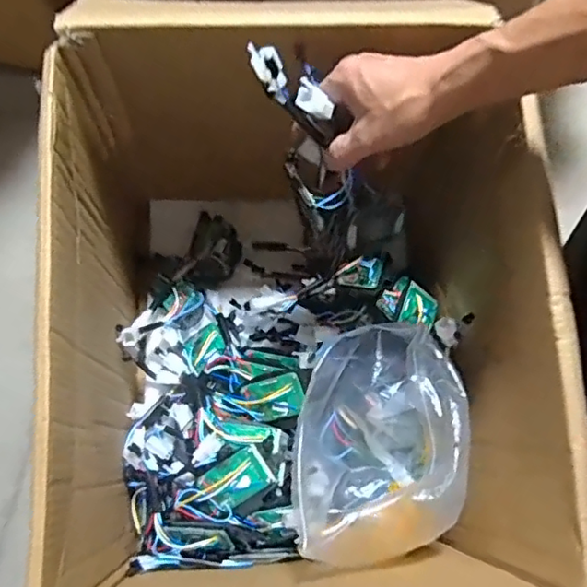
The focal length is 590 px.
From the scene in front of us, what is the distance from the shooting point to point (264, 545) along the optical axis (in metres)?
0.661

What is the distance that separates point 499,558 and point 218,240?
1.712 feet

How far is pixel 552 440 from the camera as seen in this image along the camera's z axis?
0.531 metres

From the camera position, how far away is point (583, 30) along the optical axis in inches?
15.31

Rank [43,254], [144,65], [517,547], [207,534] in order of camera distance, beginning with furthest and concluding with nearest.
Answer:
1. [144,65]
2. [207,534]
3. [517,547]
4. [43,254]

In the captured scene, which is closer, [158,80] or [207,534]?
[207,534]

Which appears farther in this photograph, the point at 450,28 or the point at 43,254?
the point at 450,28

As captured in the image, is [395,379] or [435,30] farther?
[395,379]

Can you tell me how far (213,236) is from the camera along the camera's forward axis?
827 millimetres

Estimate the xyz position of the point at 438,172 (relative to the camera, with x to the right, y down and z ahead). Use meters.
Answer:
(0.171, -0.142, 0.721)

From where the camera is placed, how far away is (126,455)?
2.190 feet

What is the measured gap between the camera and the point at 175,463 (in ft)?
2.325

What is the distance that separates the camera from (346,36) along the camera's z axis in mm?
545

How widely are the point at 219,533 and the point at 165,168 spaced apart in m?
0.477

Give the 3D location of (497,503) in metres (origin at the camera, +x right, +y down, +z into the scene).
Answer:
(0.201, 0.208, 0.572)

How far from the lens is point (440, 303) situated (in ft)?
2.532

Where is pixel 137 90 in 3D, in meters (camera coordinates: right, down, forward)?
(-0.191, -0.246, 0.741)

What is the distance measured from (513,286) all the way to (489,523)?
23.6 cm

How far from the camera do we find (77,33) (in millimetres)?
522

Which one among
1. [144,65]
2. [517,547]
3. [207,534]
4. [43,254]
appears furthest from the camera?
[144,65]

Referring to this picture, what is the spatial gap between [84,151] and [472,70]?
0.360m

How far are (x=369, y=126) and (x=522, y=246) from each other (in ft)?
0.664

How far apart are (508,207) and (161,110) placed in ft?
1.449
